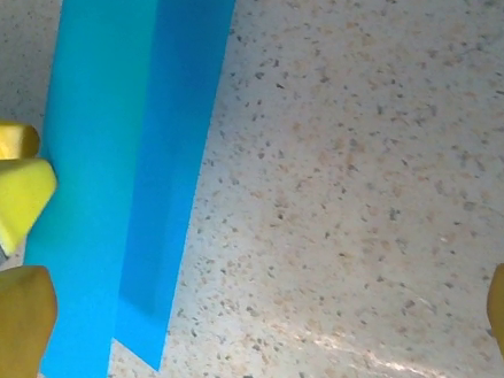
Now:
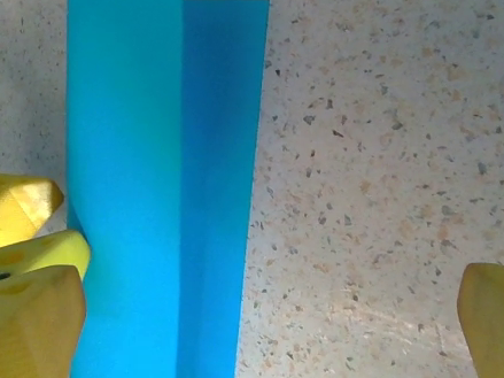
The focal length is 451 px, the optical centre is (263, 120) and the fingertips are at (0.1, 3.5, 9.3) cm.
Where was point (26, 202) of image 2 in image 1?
[3, 141]
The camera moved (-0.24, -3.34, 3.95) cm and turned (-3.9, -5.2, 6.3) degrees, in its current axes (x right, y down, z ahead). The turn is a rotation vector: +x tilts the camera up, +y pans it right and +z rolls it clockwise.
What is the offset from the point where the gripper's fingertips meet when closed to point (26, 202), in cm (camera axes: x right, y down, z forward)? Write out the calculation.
Same point in image 1: (3, 141)
Lens distortion: small
With the camera's turn undone = (3, 141) rotated by (3.9, 5.2, -6.3) degrees = (58, 135)
Shift in y = 135 - 202 = -67 px
Pixels from centre = 135 - 120 = 15 px
Depth = (focal length * move down - pixels from centre * move ahead) / shift = (451 * (-3.34) - 15 * 3.95) / (-67) = (-1506.34 - 59.25) / (-67) = -1565.59 / (-67) = 23.4 cm
Right of the camera = (x - centre x) * depth / focal length = (26 - 263) * 23.4 / 451 = -12.3 cm
Down from the camera = (y - centre y) * depth / focal length = (202 - 120) * 23.4 / 451 = 4.3 cm
From the fingertips = (right, down, depth) - fingertips = (-12.3, 4.3, 23.4) - (0.1, 3.5, 9.3) = (-12.4, 0.8, 14.1) cm
Would the fingertips close on that exact spot? no
